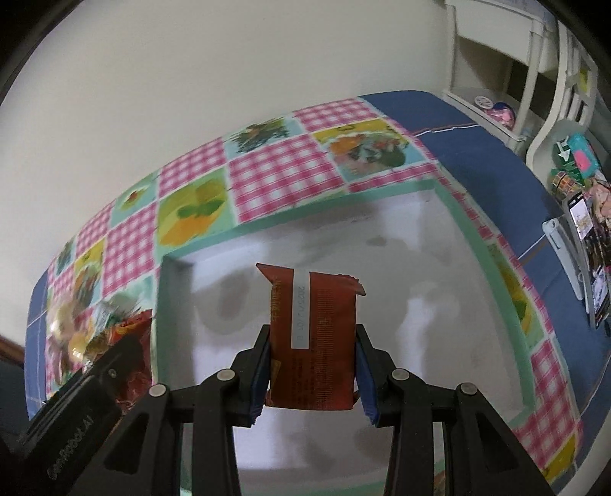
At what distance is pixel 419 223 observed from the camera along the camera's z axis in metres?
0.210

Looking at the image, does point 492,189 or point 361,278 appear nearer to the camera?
point 361,278

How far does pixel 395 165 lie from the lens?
0.822 ft

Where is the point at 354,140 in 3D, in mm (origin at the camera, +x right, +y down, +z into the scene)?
(60, -171, 278)

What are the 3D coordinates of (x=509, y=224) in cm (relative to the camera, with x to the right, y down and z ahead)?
(22.9, -5.1, 19.4)

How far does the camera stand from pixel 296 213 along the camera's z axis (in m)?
0.210

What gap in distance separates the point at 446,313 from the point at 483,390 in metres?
0.076

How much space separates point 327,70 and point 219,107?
19.6 cm

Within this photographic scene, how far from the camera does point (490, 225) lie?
7.82 inches

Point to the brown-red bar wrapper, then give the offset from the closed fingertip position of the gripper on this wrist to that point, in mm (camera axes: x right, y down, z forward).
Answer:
(311, 340), offset (0, -5, -27)

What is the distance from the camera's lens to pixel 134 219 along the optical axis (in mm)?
287

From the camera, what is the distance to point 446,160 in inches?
9.76

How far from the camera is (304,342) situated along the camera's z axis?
0.102 m

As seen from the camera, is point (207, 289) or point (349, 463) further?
point (207, 289)

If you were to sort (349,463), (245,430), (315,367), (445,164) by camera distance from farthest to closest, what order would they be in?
1. (445,164)
2. (245,430)
3. (349,463)
4. (315,367)

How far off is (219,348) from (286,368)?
11.4 cm

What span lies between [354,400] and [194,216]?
0.265 meters

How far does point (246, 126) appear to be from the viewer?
336 mm
